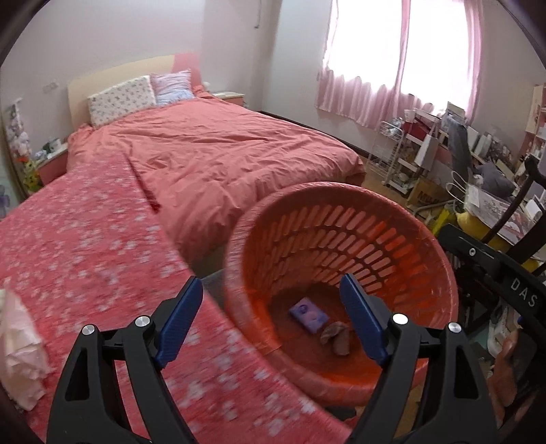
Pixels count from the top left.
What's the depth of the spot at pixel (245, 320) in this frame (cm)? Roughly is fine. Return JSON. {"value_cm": 15}
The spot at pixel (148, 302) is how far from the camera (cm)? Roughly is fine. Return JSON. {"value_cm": 14}
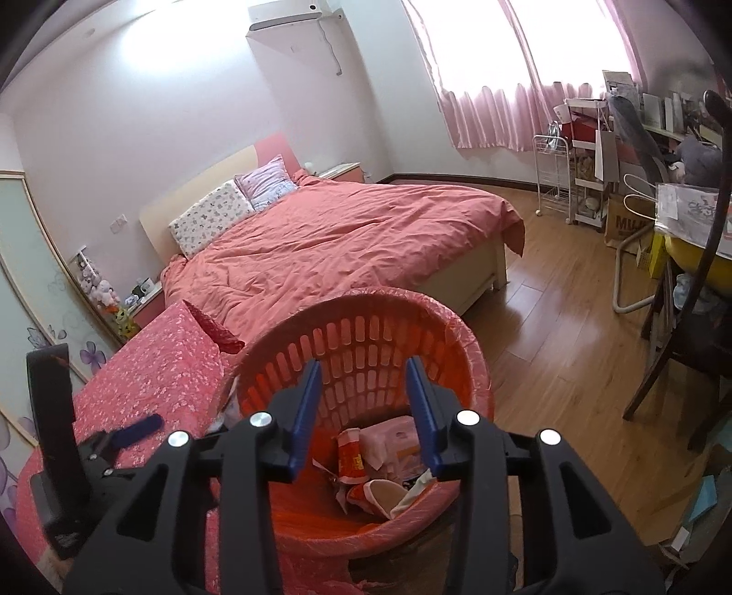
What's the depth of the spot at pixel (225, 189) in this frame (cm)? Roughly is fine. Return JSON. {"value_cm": 196}
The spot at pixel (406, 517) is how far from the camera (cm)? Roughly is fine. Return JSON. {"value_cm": 13}
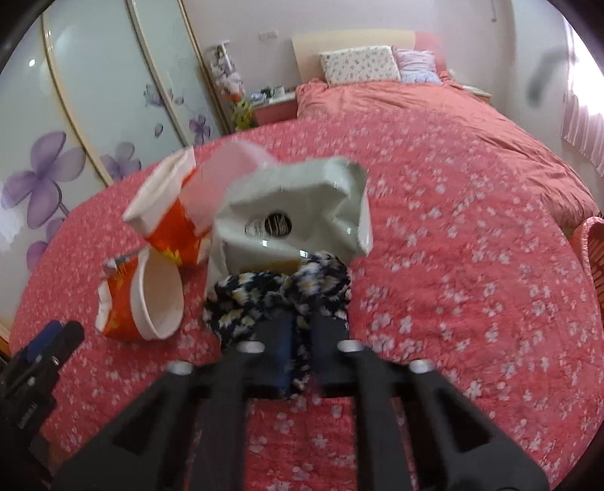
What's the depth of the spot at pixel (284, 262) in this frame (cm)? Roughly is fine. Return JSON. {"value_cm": 14}
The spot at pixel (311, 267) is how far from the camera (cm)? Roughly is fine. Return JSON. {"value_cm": 12}
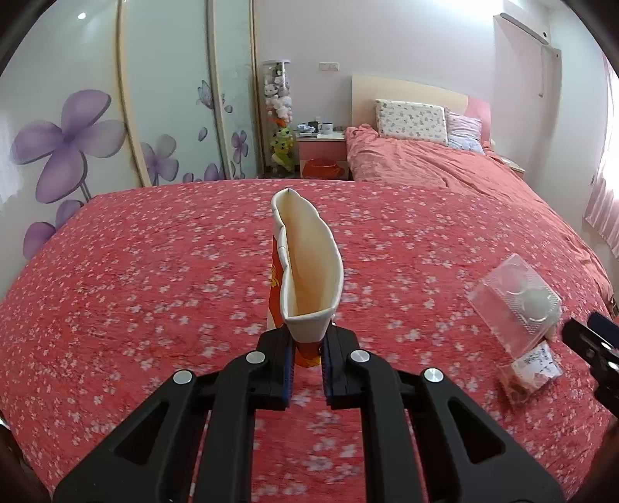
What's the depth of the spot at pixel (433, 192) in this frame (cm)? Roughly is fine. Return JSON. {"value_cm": 39}
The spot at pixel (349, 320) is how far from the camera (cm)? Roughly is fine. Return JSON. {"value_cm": 19}
